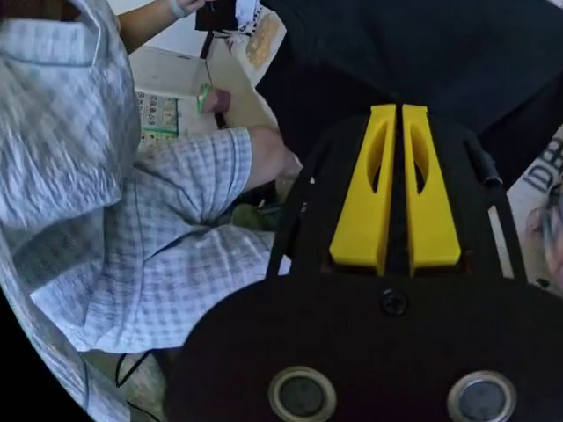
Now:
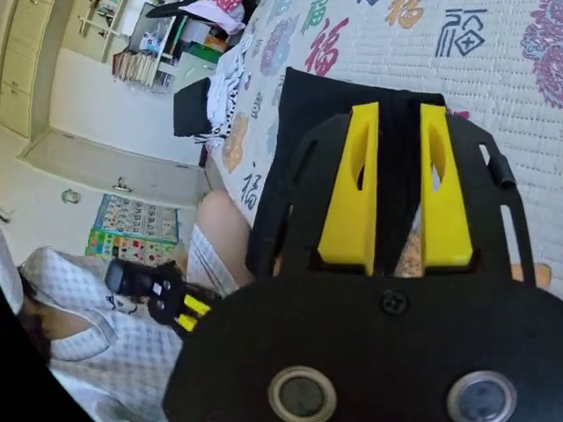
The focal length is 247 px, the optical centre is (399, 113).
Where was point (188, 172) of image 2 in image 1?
[189, 63]
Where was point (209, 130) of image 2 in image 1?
[235, 27]
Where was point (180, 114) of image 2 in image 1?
[205, 9]
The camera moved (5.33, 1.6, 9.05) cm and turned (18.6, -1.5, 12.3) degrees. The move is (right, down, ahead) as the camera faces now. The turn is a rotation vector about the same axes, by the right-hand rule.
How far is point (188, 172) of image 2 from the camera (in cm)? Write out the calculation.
In image 1: (189, 63)
Lens distortion: too large to triangulate
Estimated depth ≈ 222.6 cm
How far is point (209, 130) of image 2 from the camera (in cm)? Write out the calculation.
In image 1: (235, 27)
Lens distortion: too large to triangulate
Estimated depth ≈ 64.2 cm
